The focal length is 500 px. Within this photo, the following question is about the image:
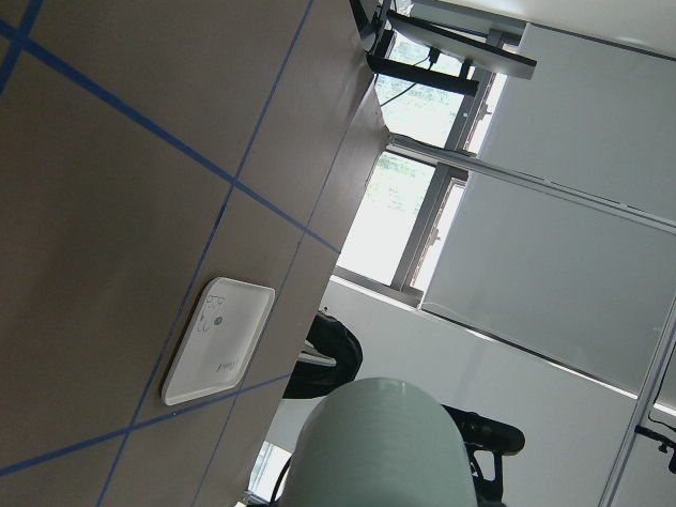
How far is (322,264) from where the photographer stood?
1377 mm

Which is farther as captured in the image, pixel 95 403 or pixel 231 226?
pixel 231 226

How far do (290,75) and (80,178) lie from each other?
1.372ft

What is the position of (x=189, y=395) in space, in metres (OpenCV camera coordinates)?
(-0.261, 0.250, 0.873)

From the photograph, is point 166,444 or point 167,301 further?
point 166,444

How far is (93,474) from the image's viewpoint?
2.246ft

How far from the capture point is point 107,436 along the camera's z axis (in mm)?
684

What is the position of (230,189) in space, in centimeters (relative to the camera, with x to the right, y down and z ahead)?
(-16.2, -9.6, 74.9)

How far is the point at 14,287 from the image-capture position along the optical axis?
0.45 meters

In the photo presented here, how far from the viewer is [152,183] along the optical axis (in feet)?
1.88

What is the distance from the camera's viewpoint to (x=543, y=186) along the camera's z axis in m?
1.44

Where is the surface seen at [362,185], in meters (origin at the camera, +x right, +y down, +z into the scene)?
(0.070, -0.199, 1.451)

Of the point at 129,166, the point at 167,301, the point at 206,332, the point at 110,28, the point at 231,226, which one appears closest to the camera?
the point at 110,28

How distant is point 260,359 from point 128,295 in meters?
0.60

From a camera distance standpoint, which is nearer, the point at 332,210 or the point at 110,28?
the point at 110,28

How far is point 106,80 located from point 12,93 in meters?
0.09

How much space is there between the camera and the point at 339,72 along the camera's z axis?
3.204 feet

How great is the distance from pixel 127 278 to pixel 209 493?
2.654ft

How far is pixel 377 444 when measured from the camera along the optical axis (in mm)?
136

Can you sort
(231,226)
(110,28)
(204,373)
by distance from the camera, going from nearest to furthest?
(110,28), (231,226), (204,373)

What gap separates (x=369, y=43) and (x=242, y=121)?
61.1cm

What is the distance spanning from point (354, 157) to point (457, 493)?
1.19m

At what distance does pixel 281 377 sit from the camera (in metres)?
1.42
